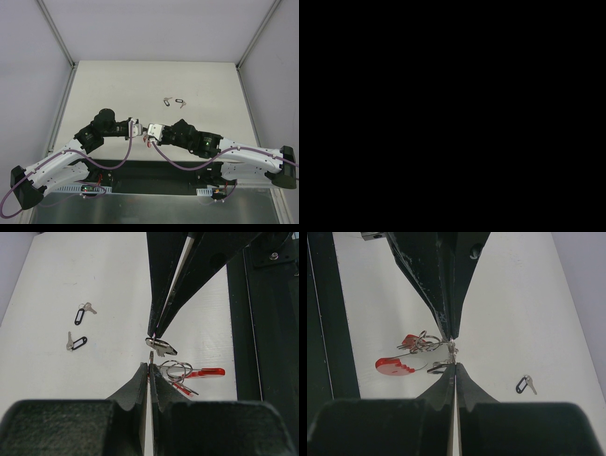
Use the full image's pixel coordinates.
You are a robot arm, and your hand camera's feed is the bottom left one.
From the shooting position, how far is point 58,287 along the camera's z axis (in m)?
0.56

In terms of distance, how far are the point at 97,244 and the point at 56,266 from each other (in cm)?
15.9

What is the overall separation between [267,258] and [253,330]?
5.89 inches

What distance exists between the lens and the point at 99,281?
504mm

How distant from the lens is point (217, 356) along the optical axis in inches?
12.97

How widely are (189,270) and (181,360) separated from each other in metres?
0.27

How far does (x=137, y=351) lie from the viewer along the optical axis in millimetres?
390

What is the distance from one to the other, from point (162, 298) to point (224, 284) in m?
0.31

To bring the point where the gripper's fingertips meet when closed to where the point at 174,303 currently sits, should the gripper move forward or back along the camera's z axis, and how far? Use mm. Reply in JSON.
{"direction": "back", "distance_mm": 32}

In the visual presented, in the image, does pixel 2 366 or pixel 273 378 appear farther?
pixel 2 366

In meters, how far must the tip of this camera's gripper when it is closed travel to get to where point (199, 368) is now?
0.21

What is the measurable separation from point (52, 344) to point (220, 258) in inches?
19.58

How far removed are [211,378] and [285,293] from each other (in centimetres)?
20.1

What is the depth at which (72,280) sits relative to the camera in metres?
0.55

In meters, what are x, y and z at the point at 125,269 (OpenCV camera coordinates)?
(-0.065, -0.204, 0.484)

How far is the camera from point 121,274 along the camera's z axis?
1.587 ft

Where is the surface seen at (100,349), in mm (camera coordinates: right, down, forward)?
(-114, 6, 424)

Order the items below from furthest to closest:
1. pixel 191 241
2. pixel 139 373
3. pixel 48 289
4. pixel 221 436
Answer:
pixel 48 289 > pixel 139 373 > pixel 191 241 > pixel 221 436

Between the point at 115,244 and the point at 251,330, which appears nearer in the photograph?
the point at 251,330

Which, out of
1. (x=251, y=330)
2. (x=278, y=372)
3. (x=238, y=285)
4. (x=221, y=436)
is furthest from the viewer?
(x=238, y=285)

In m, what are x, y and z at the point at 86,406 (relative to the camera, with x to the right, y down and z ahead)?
(-0.012, 0.011, 0.034)

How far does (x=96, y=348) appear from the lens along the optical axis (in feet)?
1.41

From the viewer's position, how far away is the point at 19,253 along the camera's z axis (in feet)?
2.22

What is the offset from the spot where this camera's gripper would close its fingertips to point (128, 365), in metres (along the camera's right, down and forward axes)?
(-0.046, 0.021, 0.237)

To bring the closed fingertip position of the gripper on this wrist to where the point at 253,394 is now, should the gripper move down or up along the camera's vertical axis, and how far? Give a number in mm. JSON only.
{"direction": "down", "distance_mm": 60}

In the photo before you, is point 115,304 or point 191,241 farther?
point 115,304

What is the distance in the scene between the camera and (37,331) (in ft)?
1.72
